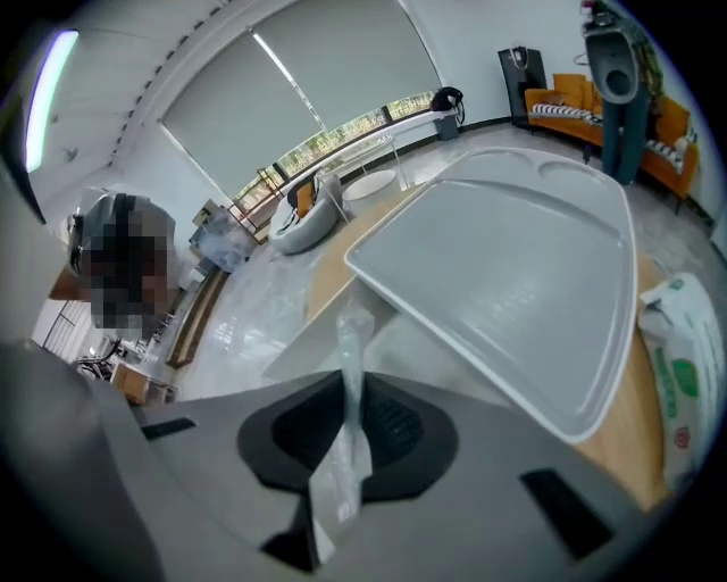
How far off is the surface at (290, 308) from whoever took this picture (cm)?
Approximately 111.9 cm
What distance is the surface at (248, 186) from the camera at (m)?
Approximately 2.151 m
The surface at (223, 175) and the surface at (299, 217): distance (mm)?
Approximately 1794 mm
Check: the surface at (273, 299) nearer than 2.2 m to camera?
Yes
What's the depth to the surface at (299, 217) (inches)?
Approximately 61.7 in
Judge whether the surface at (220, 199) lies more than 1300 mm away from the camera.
Yes
